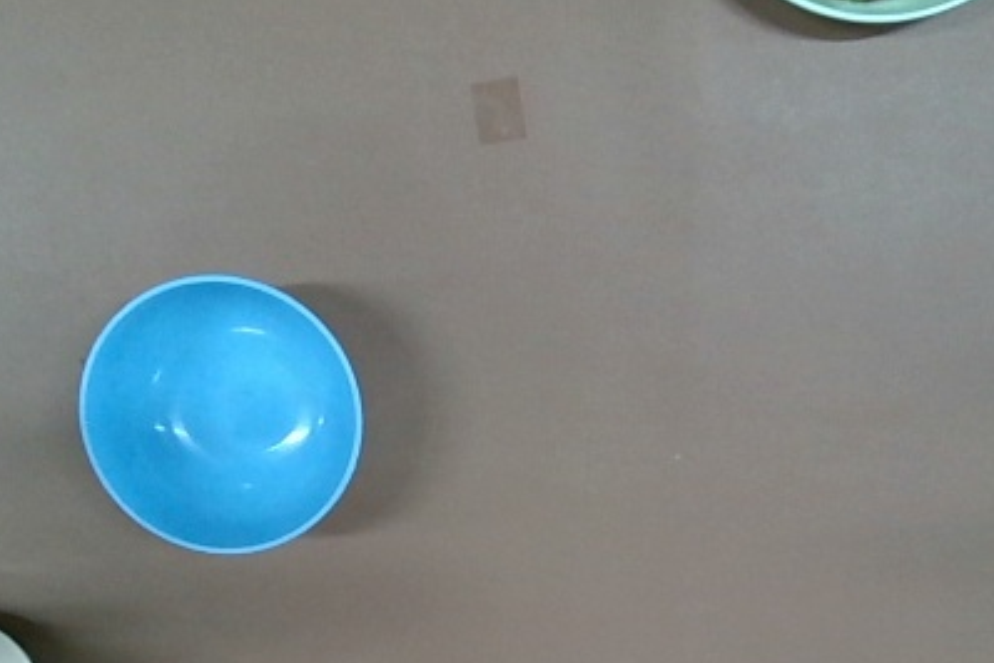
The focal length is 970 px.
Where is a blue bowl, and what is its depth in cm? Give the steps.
Position in the image: (220, 412)
Edge pixels: (157, 286), (285, 543)
Apparent span = sqrt((285 - 157)**2 + (543 - 286)**2) = 287 px
True span ~ 13.5 cm
Depth = focal length * true span / apparent span = 970 * 13.5 / 287 = 45.6 cm
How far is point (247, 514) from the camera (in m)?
0.49
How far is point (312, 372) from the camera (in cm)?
49.3
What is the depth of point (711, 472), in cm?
52.2
